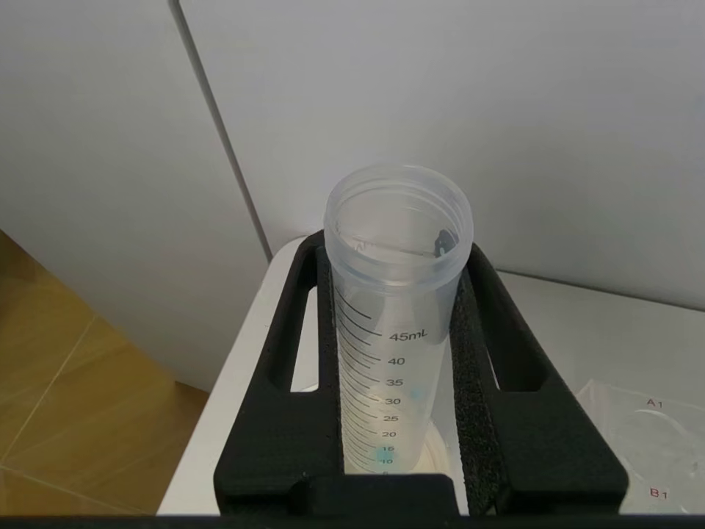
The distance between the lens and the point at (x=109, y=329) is 118.9 centimeters.
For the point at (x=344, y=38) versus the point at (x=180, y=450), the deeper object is the point at (x=180, y=450).
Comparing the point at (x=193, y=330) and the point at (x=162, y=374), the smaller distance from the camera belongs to the point at (x=193, y=330).
